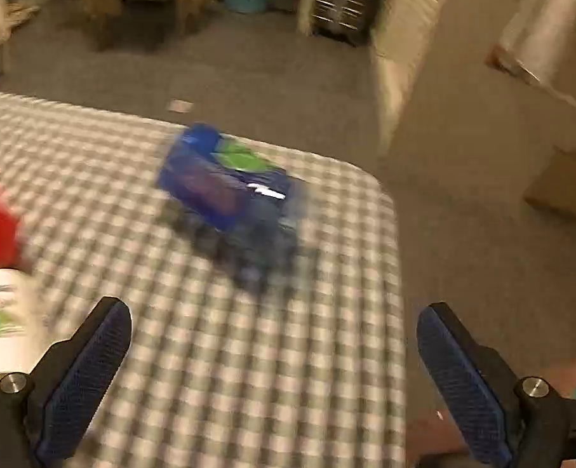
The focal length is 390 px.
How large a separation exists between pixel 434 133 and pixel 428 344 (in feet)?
4.13

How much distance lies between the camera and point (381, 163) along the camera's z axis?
1.35 meters

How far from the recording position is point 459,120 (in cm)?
116.6

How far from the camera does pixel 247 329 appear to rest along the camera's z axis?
26.0 centimetres

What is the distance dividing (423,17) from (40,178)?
4.706ft

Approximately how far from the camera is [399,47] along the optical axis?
1604 mm

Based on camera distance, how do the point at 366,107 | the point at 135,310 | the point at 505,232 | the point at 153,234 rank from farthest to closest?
the point at 366,107, the point at 505,232, the point at 153,234, the point at 135,310

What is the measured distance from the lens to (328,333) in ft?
0.88

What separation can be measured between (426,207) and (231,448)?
115.9cm

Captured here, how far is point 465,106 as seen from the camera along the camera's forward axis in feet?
3.69

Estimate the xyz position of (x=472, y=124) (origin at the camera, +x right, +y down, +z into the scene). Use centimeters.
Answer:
(61.8, -35.2, 116.5)

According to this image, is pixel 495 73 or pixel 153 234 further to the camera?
pixel 495 73

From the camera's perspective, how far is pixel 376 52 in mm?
1915

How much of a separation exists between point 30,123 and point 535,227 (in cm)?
153.2

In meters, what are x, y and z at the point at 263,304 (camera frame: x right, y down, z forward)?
(-0.017, 0.050, 0.276)

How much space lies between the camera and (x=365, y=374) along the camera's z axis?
25.2cm

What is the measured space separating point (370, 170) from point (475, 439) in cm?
128.5

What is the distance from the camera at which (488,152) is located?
1.23 metres

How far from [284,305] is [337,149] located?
1143 millimetres

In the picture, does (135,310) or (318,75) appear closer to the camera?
(135,310)

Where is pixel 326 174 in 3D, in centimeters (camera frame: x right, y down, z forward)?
(3.8, -5.9, 38.6)

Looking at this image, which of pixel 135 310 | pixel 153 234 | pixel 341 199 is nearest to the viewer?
pixel 135 310

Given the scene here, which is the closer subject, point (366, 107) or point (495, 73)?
point (495, 73)
